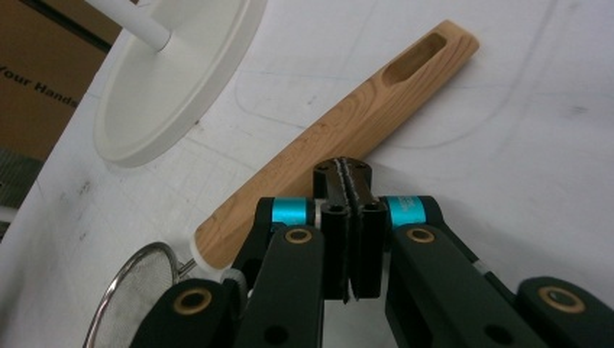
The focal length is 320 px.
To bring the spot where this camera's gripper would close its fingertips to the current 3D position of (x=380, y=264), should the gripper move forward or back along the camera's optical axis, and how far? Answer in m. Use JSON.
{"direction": "back", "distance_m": 0.040}

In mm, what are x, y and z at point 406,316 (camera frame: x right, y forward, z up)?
(21, 65, -30)

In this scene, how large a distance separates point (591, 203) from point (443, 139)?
0.126ft

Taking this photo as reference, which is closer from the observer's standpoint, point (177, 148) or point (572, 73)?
point (572, 73)

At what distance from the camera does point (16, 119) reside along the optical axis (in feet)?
4.707

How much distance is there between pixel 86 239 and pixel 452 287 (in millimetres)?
264

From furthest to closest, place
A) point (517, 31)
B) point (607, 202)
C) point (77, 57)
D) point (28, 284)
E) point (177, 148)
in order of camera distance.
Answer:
point (77, 57), point (28, 284), point (177, 148), point (517, 31), point (607, 202)

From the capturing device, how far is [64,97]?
1522 mm

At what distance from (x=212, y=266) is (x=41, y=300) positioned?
0.223m

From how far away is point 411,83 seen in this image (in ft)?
0.332

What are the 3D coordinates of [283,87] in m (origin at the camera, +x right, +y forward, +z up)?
(-0.012, 0.156, 0.042)

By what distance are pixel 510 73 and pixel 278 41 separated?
0.392ft

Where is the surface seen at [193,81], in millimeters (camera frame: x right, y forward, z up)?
(-70, 195, 57)

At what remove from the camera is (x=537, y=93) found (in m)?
0.086

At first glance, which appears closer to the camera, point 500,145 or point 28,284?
point 500,145

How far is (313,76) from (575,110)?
97 millimetres

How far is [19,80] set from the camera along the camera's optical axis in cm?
139.7

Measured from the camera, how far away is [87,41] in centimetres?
150.1

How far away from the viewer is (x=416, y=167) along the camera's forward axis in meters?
0.099

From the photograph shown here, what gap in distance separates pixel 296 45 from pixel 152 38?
0.146m

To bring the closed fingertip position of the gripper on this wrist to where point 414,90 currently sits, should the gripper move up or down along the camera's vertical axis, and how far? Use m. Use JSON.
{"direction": "up", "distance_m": 0.033}

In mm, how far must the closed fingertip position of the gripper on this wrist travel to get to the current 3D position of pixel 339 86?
48

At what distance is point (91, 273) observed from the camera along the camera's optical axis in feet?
0.681

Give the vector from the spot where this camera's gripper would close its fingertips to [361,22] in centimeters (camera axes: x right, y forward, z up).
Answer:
(1.5, 2.7, 7.3)

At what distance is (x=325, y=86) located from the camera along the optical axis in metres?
0.138

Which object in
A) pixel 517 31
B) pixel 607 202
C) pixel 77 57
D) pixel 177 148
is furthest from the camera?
pixel 77 57
